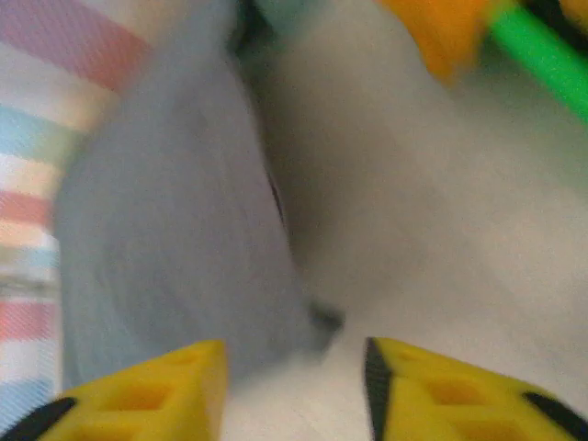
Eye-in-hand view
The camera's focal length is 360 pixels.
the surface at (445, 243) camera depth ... 0.29 m
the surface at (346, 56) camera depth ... 0.38 m
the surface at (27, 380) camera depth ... 0.75 m
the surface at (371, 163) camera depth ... 0.34 m
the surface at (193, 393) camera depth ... 0.07 m
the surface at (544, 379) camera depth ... 0.24 m
